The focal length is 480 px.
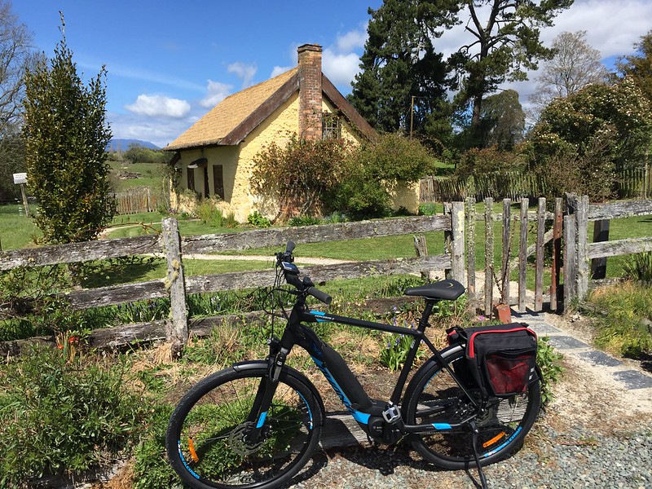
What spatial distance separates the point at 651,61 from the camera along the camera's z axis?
29141mm

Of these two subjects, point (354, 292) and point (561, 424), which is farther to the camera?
point (354, 292)

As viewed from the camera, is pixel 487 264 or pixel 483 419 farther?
pixel 487 264

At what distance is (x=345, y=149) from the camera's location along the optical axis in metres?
17.7

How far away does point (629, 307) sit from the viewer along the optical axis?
18.0ft

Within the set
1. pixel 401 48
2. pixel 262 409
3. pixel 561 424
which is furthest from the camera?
pixel 401 48

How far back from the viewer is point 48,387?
3.03 m

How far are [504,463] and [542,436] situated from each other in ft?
1.42

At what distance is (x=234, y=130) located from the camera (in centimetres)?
1598

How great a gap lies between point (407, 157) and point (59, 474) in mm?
16032

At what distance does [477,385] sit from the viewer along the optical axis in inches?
120

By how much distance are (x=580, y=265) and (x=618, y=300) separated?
57 centimetres

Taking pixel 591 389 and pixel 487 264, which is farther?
pixel 487 264

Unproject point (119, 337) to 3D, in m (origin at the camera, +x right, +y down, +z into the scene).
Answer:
(-1.92, 0.86, 4.42)

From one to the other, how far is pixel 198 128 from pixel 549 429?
68.3ft

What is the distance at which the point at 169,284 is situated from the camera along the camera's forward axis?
174 inches

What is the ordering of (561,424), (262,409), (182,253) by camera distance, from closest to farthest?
(262,409), (561,424), (182,253)

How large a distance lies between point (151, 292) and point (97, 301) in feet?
1.59

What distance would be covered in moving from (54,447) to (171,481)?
0.72 m

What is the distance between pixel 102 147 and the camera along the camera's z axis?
9.02m

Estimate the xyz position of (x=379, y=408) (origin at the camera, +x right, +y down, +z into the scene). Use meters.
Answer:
(0.33, 1.02, 2.95)

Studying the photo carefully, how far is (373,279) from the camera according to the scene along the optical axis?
6.41 m

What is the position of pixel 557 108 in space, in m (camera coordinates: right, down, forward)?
(10.18, -5.96, 20.89)
